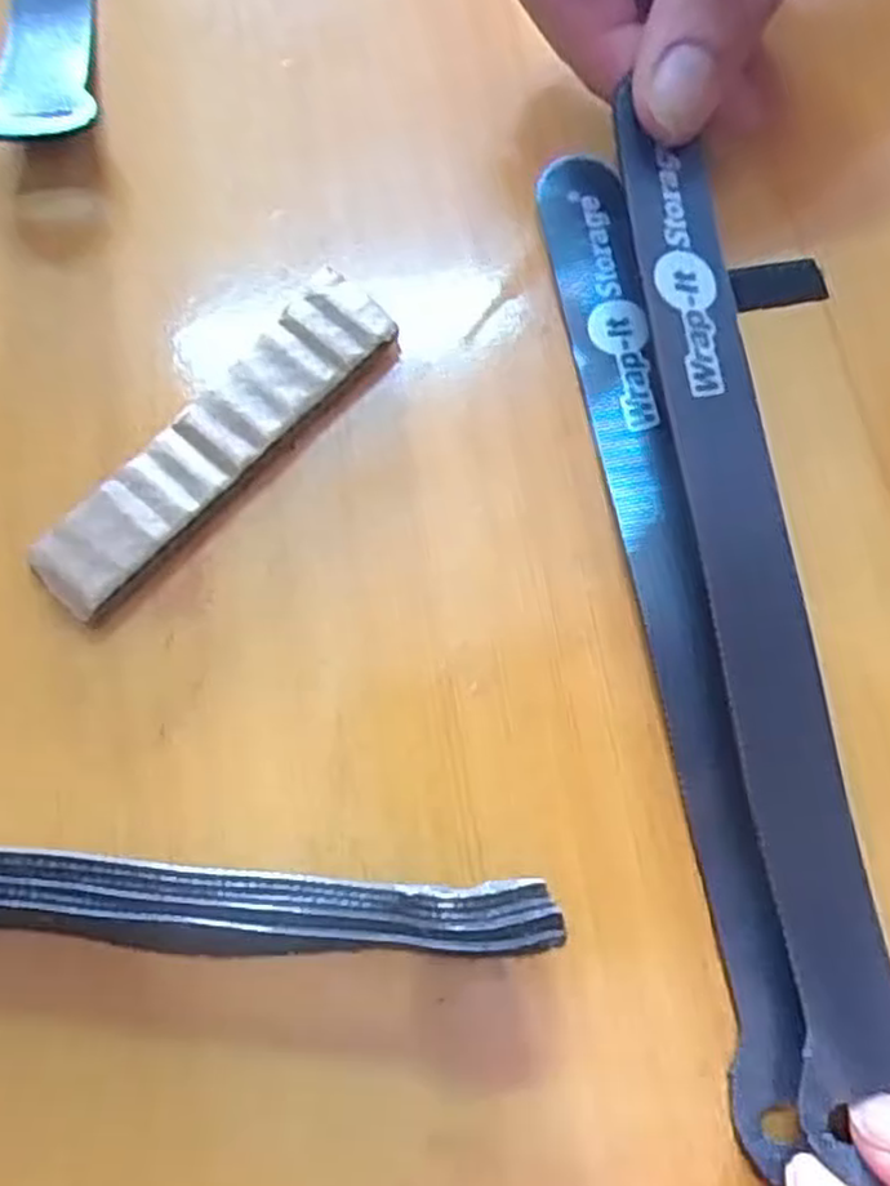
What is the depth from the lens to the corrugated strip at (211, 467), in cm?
18.3
